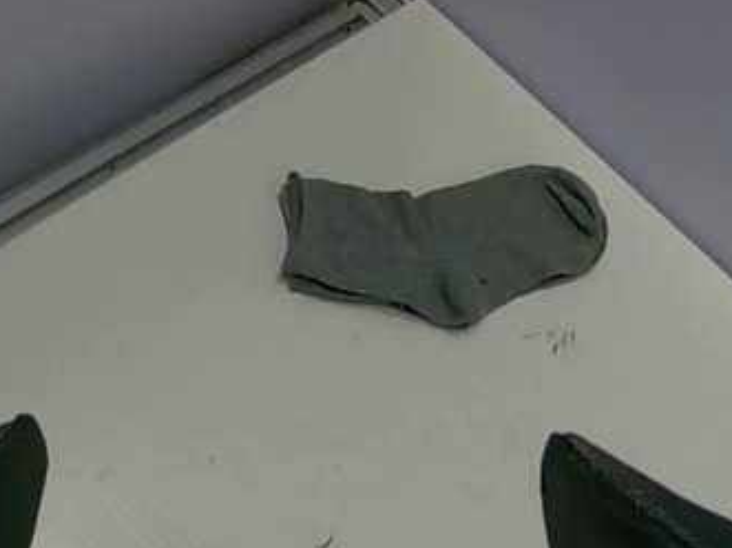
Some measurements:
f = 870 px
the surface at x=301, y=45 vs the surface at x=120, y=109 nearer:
the surface at x=120, y=109
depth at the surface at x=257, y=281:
481 millimeters
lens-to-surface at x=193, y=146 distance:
516 millimeters
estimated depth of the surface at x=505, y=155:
622 millimeters
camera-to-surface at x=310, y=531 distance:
413 millimeters
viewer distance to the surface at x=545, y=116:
664 millimeters
